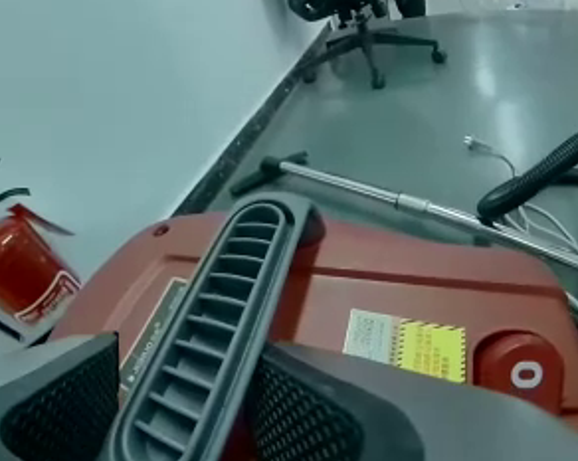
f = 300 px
distance to the black ribbed handle located at 208,317 minus distance to the point at 135,460 (cm)	3.6
which nearer the point at 70,28 or the red vacuum cleaner located at 416,277	red vacuum cleaner located at 416,277
depth separation the point at 202,438 to the point at 260,347 (cm)	2.0
the point at 214,90 depth from viewpoint (cm)	86.1
